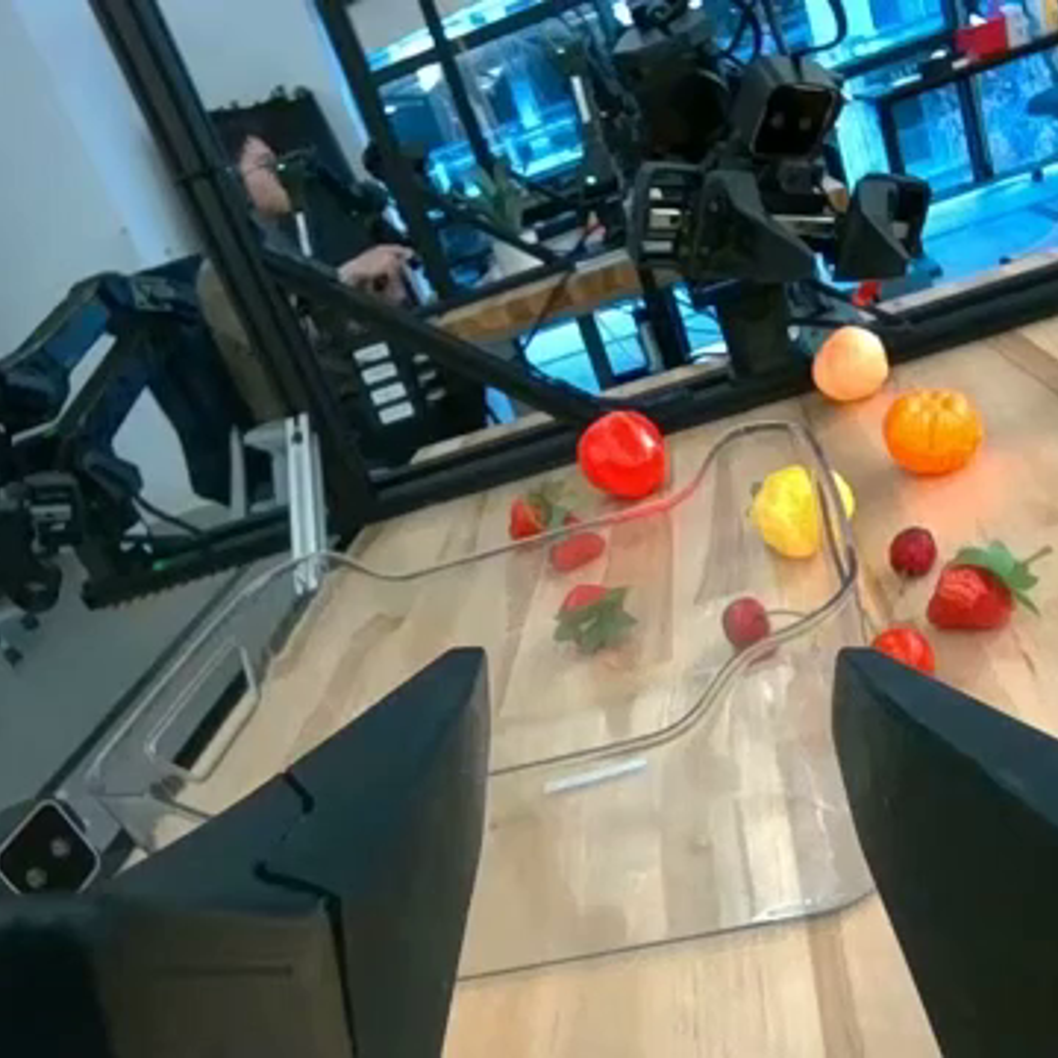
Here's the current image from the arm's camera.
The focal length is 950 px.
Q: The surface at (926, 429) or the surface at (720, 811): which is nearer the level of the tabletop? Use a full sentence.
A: The one that's lower is the surface at (720, 811).
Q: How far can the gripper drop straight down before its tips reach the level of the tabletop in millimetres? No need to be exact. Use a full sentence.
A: The tool tip's height over the tabletop is 176mm.
